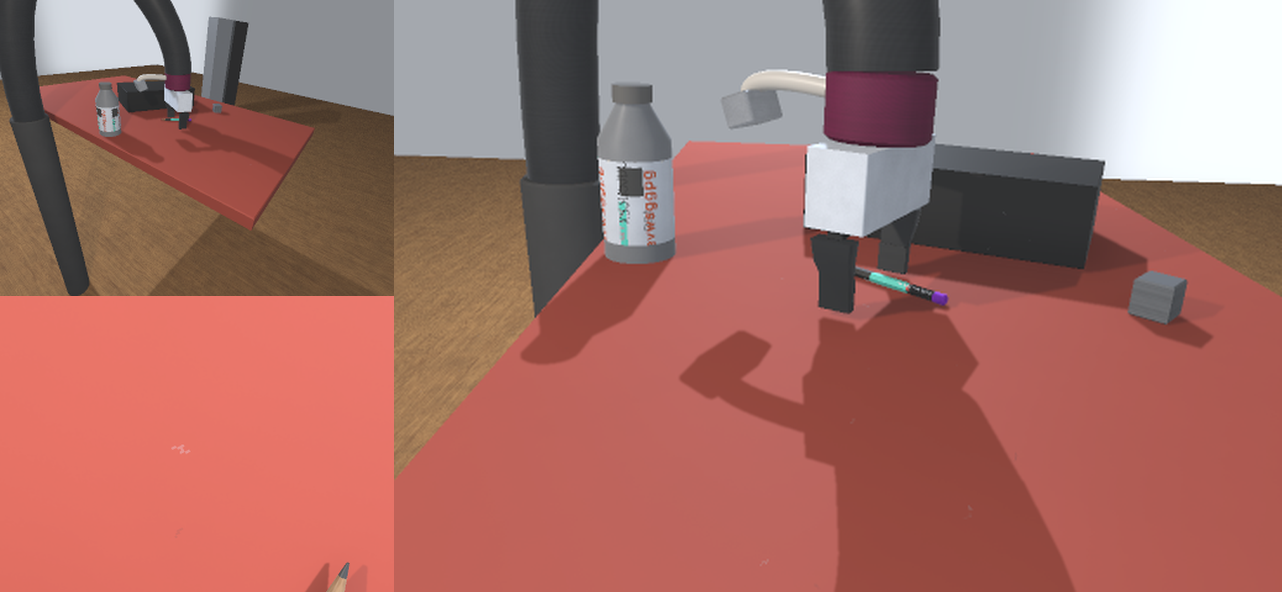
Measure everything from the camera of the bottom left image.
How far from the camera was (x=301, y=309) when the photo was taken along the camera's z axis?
104mm

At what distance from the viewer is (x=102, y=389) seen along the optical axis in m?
0.113

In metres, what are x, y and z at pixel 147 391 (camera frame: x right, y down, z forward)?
(-0.011, -0.012, 0.112)

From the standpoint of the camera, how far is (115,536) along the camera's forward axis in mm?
124

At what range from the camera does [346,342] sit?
0.343 feet

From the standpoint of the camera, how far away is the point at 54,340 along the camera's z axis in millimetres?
112

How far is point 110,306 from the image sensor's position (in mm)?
108

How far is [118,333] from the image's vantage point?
110 mm

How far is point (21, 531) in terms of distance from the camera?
12.6 cm

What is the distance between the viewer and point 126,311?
0.108 metres
